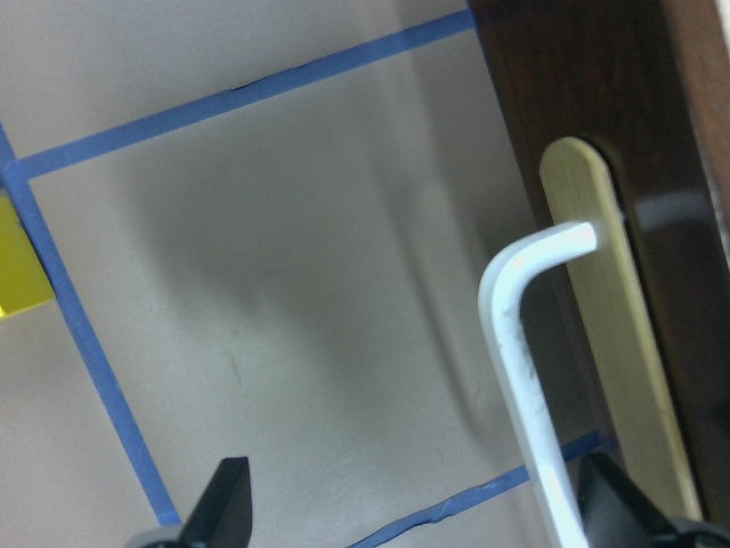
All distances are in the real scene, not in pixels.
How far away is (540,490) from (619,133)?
4.39 inches

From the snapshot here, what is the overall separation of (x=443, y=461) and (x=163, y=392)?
15.1cm

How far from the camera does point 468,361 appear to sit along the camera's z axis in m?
0.287

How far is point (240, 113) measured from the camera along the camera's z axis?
0.257 metres

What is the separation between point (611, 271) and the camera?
16.1cm

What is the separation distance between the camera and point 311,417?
275 millimetres

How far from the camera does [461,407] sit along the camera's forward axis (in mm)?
288

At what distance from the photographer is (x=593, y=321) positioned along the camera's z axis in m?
0.185

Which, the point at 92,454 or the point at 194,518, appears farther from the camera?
the point at 92,454

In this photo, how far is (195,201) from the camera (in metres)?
0.257

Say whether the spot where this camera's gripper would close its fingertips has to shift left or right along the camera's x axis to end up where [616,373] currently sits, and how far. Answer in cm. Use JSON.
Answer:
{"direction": "right", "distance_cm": 7.3}

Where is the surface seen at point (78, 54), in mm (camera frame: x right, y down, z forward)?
(-134, -103, 244)

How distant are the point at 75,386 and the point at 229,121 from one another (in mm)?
148

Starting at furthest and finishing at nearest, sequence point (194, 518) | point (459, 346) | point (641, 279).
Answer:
point (459, 346) → point (641, 279) → point (194, 518)

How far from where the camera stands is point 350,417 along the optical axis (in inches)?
10.97

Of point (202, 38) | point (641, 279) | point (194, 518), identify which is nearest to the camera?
point (194, 518)

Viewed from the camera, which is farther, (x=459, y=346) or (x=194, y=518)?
(x=459, y=346)

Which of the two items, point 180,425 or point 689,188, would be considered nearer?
point 689,188

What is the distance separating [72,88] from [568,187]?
223mm

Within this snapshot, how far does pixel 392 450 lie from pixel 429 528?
0.165 ft

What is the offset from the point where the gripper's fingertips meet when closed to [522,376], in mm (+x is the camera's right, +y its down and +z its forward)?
(36, -26, 5)

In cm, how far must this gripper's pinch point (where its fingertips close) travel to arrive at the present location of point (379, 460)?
13.0

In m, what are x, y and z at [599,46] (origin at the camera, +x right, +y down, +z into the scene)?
(0.062, -0.061, 0.141)

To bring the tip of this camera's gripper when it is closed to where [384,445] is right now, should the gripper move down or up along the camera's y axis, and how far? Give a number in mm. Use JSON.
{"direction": "down", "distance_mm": 33}

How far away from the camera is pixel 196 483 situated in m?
0.268

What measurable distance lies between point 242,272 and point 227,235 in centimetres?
1.9

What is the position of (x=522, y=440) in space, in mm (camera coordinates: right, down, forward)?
(50, 53, 171)
